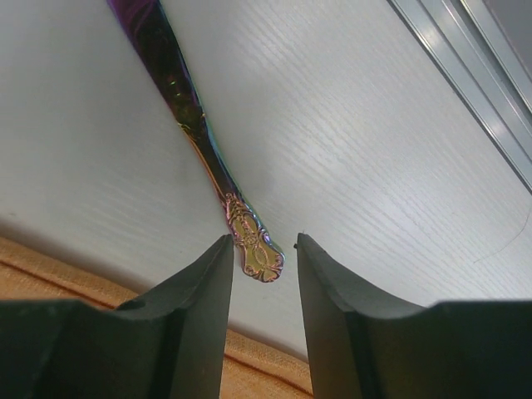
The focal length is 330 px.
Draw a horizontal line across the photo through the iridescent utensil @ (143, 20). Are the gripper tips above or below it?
below
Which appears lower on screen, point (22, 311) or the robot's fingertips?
point (22, 311)
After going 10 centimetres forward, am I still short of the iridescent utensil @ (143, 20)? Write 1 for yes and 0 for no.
0
